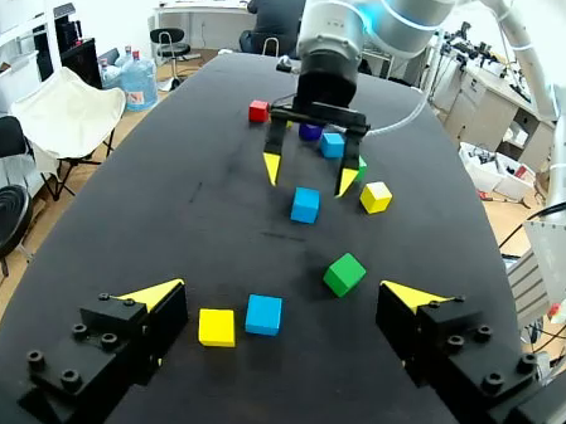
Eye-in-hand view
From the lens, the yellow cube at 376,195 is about 34.3 cm away.
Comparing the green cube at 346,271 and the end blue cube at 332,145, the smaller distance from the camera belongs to the green cube.
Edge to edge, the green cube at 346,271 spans 4.0 cm.
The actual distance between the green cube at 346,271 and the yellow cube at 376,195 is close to 12.9 cm.
